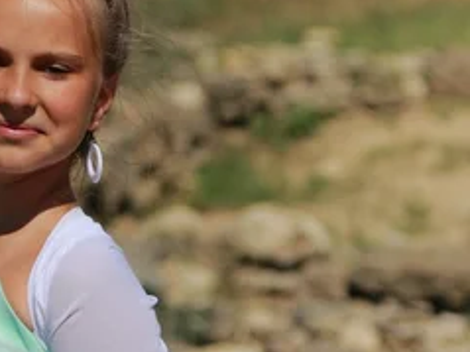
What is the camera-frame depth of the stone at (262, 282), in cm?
981.2
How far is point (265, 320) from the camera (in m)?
9.02
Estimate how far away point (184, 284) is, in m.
9.51
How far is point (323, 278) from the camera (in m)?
9.79
